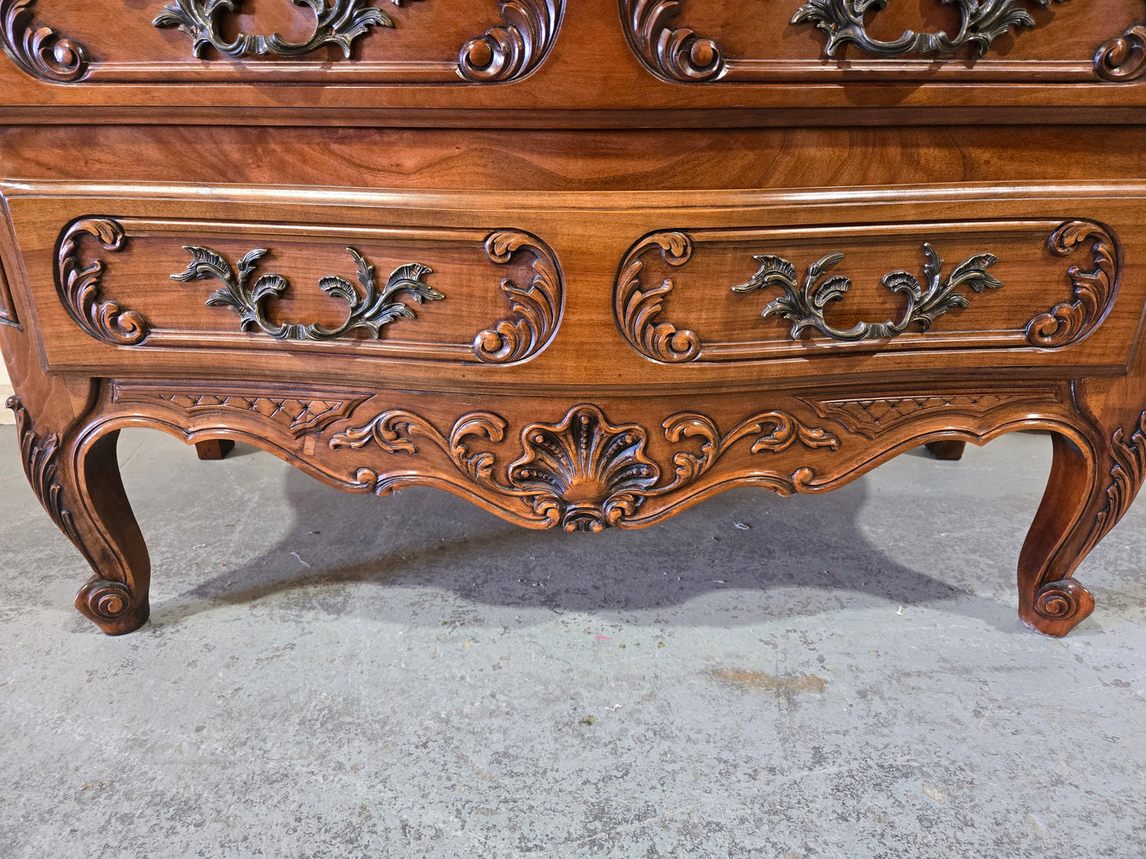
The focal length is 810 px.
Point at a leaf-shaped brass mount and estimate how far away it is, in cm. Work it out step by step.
Location: (331, 284)
Edges: (171, 277), (439, 300)
Size in the image = √((439 − 171)² + (300 − 277)²) = 269 px
Real size ≈ 24.5 cm
Depth = focal length × real size ÷ size in the image = 810 × 24.5 ÷ 269 = 73.8 cm
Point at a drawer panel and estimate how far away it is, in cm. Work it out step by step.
Location: (309, 288)
Edges: (55, 277), (561, 298)
Size in the image = √((561 − 55)² + (298 − 277)²) = 506 px
Real size ≈ 46.2 cm
Depth = focal length × real size ÷ size in the image = 810 × 46.2 ÷ 506 = 74.0 cm
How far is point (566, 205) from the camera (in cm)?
69.9
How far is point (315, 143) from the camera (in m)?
0.696
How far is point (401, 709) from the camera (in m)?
0.849
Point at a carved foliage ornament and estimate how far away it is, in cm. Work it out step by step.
Location: (578, 460)
Edges: (330, 445), (836, 445)
Size in the image = 836 − 330 = 506 px
Real size ≈ 50.9 cm
Depth = focal length × real size ÷ size in the image = 810 × 50.9 ÷ 506 = 81.5 cm
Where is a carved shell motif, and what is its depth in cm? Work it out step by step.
Location: (584, 470)
Edges: (509, 466), (659, 472)
Size in the image = √((659 − 509)² + (472 − 466)²) = 150 px
Real size ≈ 15.2 cm
Depth = focal length × real size ÷ size in the image = 810 × 15.2 ÷ 150 = 82.1 cm
